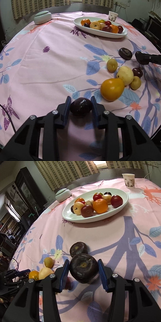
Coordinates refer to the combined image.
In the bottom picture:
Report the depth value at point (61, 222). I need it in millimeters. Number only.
306
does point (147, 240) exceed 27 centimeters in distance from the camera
nope
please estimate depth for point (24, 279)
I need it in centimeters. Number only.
16.0
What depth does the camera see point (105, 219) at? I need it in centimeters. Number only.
19.7
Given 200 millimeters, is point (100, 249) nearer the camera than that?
yep
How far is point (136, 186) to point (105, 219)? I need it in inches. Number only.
13.7
